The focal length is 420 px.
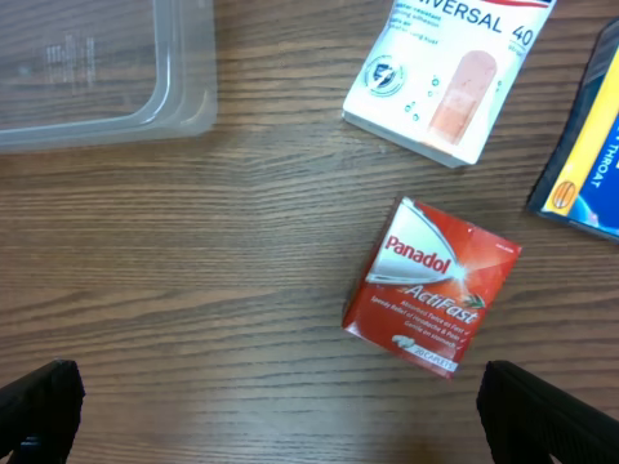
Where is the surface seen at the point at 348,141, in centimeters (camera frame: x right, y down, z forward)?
(2.5, -5.8, 27.2)

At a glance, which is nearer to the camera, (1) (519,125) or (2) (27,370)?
(1) (519,125)

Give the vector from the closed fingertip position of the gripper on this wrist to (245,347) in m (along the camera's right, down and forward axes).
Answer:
(-0.037, 0.047, 0.199)

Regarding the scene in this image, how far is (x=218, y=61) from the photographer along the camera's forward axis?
0.907ft

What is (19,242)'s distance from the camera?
308mm

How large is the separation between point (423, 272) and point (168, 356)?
0.191m

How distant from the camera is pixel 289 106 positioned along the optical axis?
0.274 meters

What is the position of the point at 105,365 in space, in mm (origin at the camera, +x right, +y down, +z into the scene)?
(-157, 103, 309)

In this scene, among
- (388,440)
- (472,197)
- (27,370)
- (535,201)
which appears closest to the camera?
(535,201)

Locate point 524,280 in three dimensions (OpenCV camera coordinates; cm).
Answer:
(13.1, 3.0, 26.7)

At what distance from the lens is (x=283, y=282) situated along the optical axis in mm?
286

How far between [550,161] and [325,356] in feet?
0.594

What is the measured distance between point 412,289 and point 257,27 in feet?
0.633

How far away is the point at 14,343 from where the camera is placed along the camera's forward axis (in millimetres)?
317

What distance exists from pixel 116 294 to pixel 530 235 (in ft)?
0.932

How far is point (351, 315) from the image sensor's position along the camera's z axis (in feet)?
0.825

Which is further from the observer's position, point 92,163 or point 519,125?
point 92,163

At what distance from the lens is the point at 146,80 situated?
0.283 metres

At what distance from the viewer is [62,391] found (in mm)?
85

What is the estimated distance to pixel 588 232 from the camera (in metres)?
0.261

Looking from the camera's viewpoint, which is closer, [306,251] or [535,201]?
[535,201]

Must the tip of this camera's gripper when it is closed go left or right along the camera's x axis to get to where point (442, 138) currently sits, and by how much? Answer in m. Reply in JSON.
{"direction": "right", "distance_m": 0.078}

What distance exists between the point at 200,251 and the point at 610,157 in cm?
24.5

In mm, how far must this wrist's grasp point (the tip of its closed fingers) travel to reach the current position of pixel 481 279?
179

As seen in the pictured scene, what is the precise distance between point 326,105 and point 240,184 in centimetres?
7.7

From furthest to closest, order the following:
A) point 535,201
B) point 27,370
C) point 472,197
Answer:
point 27,370
point 472,197
point 535,201

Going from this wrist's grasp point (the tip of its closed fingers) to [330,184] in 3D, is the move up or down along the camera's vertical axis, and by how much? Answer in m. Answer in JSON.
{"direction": "up", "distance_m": 0.065}
